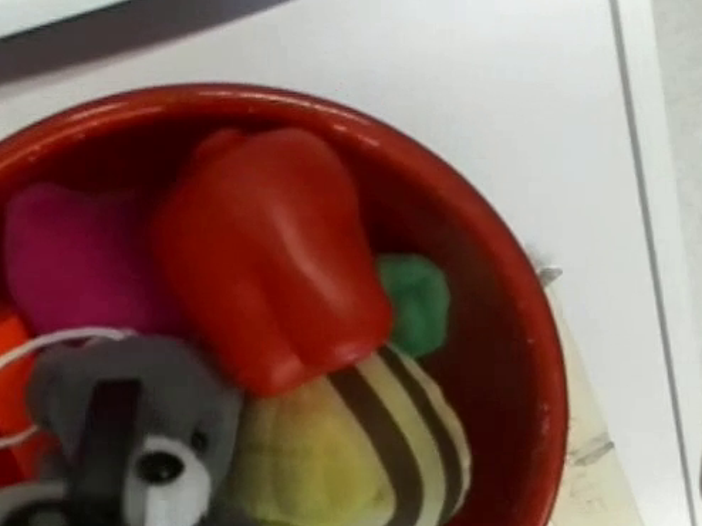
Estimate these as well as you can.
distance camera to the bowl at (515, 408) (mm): 235
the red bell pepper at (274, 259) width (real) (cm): 3.8
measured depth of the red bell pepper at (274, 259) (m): 0.190
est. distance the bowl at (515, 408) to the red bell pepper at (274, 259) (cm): 7.8
